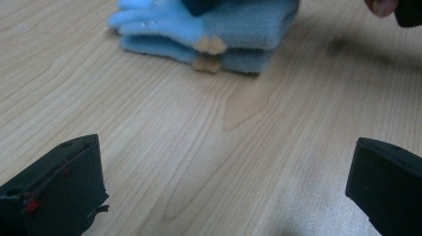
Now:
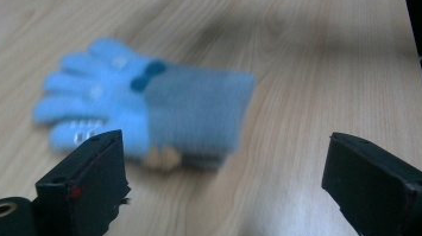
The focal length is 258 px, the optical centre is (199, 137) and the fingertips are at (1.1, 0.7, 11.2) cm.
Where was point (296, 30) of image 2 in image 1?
out of view
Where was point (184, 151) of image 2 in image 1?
[230, 43]
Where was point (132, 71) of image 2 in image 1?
out of view
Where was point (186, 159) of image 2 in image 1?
[231, 55]
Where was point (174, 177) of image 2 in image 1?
[219, 77]
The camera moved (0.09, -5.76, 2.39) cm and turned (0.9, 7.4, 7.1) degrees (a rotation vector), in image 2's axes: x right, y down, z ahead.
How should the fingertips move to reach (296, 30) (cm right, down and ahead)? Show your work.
Same point in image 1: out of view, so can't triangulate
Depth by eye ≈ 24.5 cm
Right of the camera ≈ 9.3 cm
Down from the camera ≈ -10.3 cm
From the fingertips = (right, down, depth) − fingertips = (9.3, -10.3, 24.5) − (1.1, 0.7, 11.2) = (8.2, -11.0, 13.3) cm
Between the fingers? no
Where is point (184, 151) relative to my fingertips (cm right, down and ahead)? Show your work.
Same point in image 1: (230, 43)
Lens distortion: small
Corrected for the turn = (230, 43) rotated by (-0.9, -7.4, -7.1) degrees = (185, 47)
Disparity in y = 47 − 151 = -104 px
Pixels from centre = 47 − 137 = -90 px
Depth = (focal length × move down − pixels from centre × move ahead) ÷ disparity = (258 × (-5.76) − (-90) × 2.39) ÷ (-104) = (-1486.08 − (-215.1)) ÷ (-104) = -1270.98 ÷ (-104) = 12.2 cm
Right of the camera = (x − centre x) × depth ÷ focal length = (184 − 199) × 12.2 ÷ 258 = -0.7 cm
Down from the camera = (y − centre y) × depth ÷ focal length = (151 − 137) × 12.2 ÷ 258 = 0.7 cm
From the fingertips = (right, down, depth) − fingertips = (-0.7, 0.7, 12.2) − (1.1, 0.7, 11.2) = (-1.8, 0.0, 1.0) cm
Between the fingers? maybe
